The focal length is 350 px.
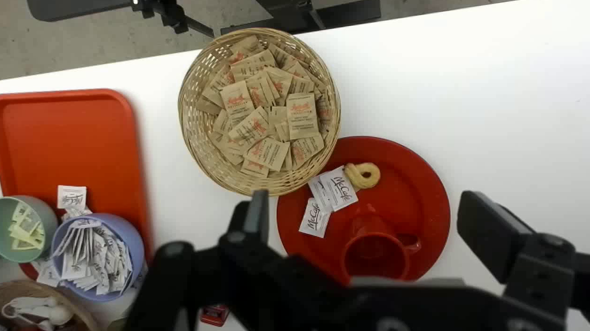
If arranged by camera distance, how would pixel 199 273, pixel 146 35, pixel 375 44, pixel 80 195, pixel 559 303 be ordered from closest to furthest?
pixel 559 303, pixel 199 273, pixel 375 44, pixel 80 195, pixel 146 35

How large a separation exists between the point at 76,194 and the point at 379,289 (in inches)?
26.13

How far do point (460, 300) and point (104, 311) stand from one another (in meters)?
0.743

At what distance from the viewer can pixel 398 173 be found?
1.660ft

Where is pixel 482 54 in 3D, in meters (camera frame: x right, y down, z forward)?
(0.255, -0.152, 0.470)

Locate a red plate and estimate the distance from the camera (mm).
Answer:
(418, 184), 501 mm

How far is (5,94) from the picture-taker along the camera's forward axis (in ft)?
1.945

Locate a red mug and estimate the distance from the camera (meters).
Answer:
(376, 255), 0.548 meters

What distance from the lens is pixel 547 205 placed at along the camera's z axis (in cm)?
50.2

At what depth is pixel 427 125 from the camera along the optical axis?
50.0cm

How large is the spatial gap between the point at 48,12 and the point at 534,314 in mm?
699

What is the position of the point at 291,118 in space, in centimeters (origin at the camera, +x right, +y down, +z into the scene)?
(-0.4, -6.4, 46.5)

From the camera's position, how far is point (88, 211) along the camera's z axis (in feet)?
2.028

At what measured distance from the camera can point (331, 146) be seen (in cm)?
43.8

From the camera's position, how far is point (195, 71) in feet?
1.527

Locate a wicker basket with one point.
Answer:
(193, 138)

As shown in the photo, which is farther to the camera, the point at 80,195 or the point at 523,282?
the point at 80,195

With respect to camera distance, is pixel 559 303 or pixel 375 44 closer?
pixel 559 303

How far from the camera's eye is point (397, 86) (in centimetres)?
49.4

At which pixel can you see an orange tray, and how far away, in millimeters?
(66, 138), 601 millimeters

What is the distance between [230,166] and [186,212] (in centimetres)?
16.0
